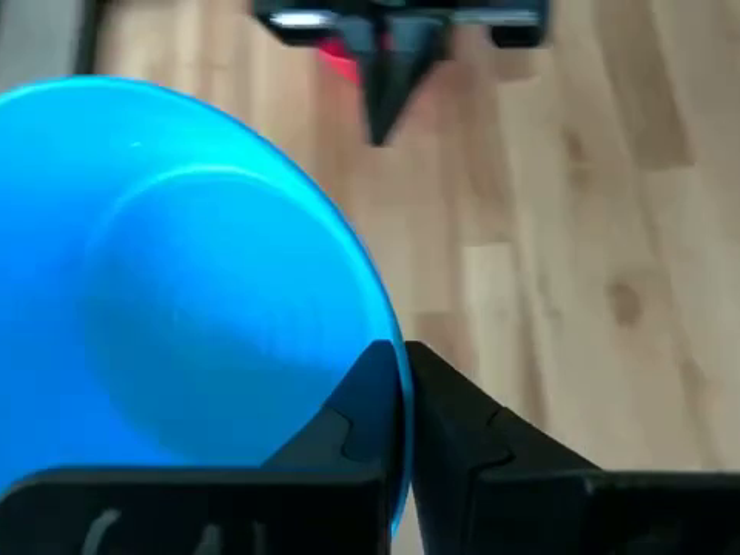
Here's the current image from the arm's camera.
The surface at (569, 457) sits 6cm from the camera.
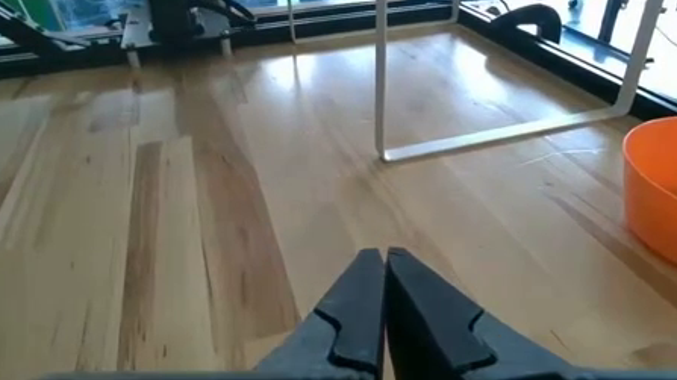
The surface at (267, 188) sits 35cm from the camera.
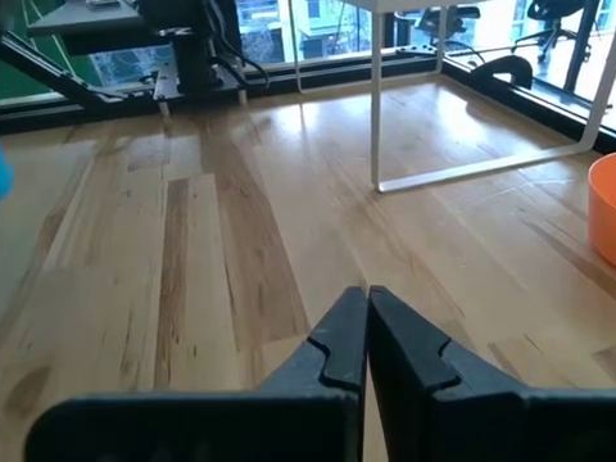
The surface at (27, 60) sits 53cm from the camera.
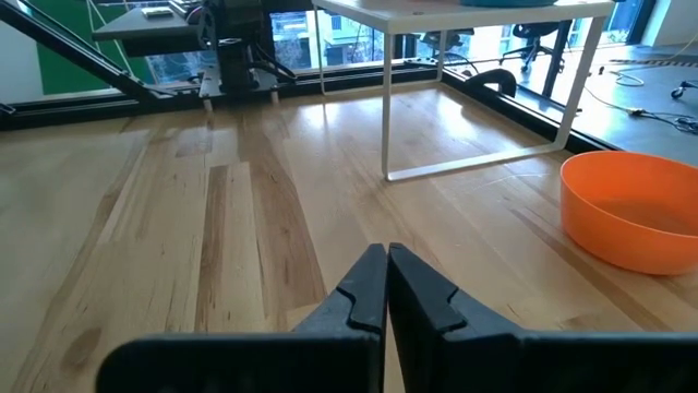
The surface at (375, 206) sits 34cm from the camera.
